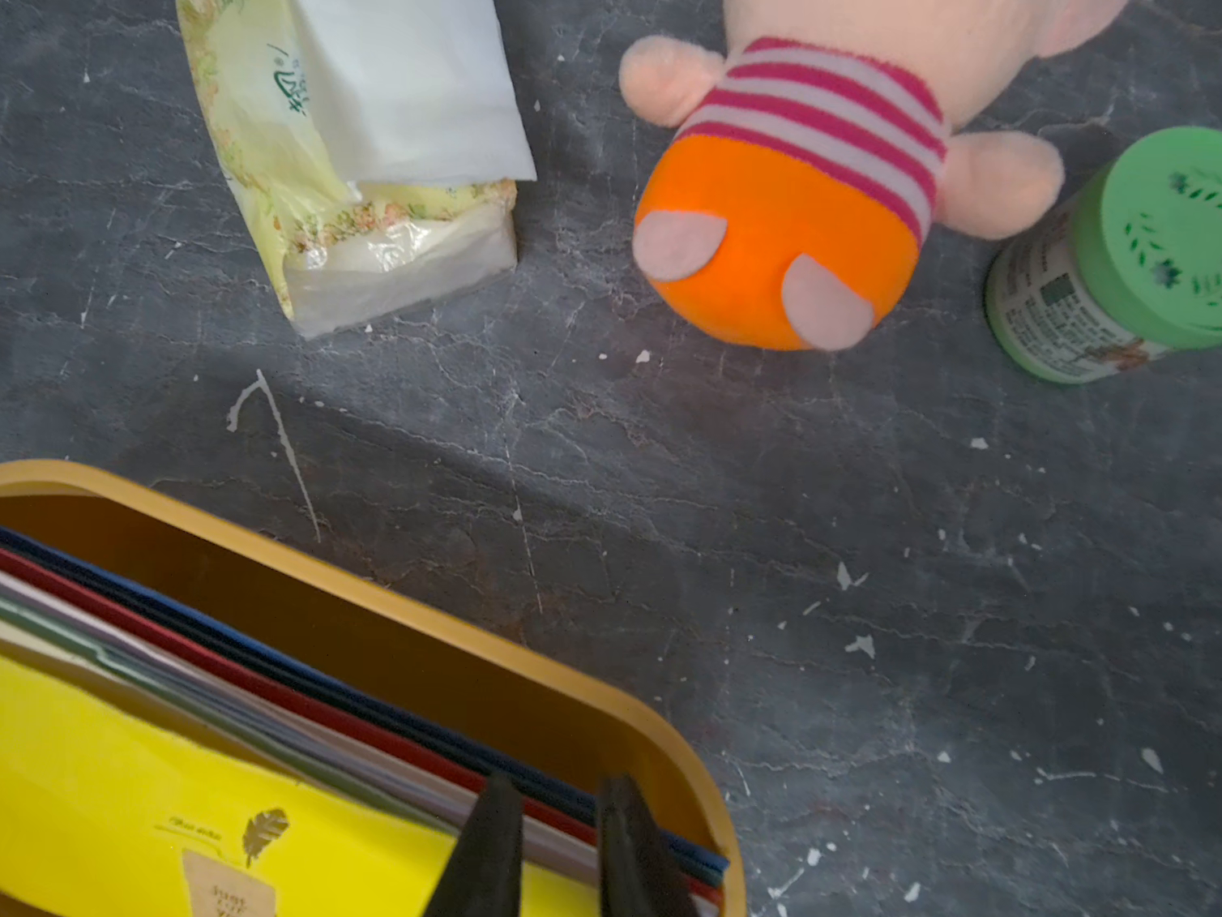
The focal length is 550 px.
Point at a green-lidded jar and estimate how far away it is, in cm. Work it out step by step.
Position in the image: (1166, 261)
Edge pixels: (1113, 163), (1175, 350)
Size in pixels = √((1175 - 1113)² + (350 - 163)²) = 197 px
Physical size ≈ 6.0 cm
Distance from the camera = focal length × physical size / size in pixels = 550 × 6.0 / 197 = 16.8 cm
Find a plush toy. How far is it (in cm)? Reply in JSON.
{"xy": [809, 173], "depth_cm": 15.9}
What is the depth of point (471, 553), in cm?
20.9
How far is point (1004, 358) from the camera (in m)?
0.22
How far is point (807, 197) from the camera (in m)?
0.16
